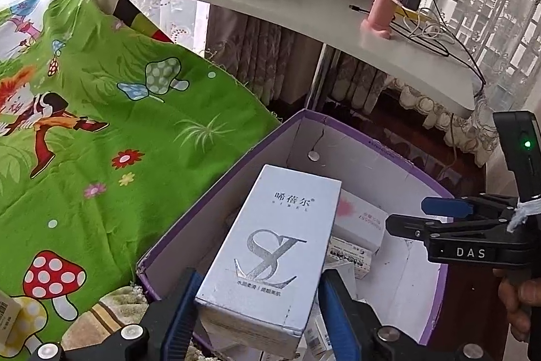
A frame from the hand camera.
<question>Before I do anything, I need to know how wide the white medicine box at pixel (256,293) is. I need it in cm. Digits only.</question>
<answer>3.9</answer>
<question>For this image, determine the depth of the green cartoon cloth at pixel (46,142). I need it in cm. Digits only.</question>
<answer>29.6</answer>
